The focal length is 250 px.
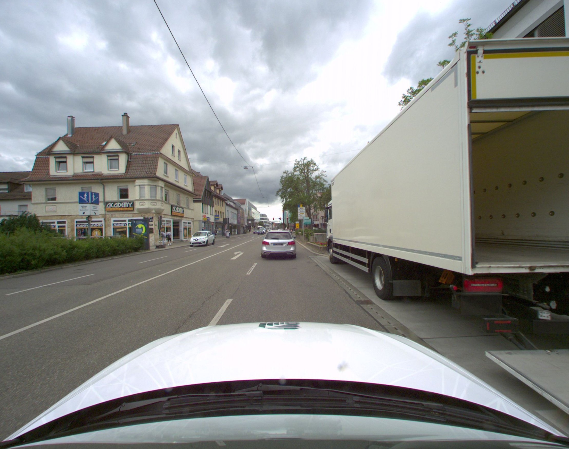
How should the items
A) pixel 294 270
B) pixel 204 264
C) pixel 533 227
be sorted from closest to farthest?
pixel 533 227, pixel 294 270, pixel 204 264

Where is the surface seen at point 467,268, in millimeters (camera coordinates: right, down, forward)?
(2034, 485, 2863)

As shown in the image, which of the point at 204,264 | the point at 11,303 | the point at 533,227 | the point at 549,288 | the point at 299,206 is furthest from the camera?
the point at 299,206

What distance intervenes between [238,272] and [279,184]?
152 feet

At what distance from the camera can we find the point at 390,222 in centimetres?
476

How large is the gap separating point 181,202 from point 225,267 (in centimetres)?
2701

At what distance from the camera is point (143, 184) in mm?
25525

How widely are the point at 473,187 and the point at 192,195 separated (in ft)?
120

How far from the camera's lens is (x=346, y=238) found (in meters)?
7.87

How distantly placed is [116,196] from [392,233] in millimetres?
29190

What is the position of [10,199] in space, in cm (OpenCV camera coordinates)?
(-3212, -287, 2811)

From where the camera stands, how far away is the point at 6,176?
32214 mm

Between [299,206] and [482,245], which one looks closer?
[482,245]

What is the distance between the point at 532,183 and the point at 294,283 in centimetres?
528

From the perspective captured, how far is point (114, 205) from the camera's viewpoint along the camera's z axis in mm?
25742

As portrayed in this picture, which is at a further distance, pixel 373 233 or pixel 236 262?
pixel 236 262

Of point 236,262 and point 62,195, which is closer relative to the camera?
point 236,262

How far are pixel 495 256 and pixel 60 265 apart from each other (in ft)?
50.7

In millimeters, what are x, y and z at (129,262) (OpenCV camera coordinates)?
(-7938, 1917, 12384)

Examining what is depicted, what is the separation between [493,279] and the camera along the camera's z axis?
115 inches

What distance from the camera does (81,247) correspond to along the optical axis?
41.2ft

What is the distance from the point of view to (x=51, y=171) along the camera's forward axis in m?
25.8

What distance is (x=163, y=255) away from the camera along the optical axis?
15605mm
